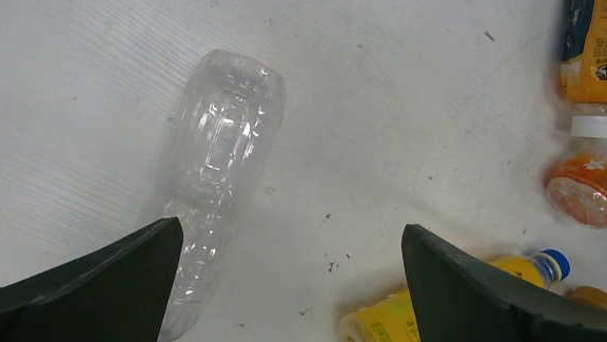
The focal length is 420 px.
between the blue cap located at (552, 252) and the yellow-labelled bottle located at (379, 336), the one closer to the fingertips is the yellow-labelled bottle.
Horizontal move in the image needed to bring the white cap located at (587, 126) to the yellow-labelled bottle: left.
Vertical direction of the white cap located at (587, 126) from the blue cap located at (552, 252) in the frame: up
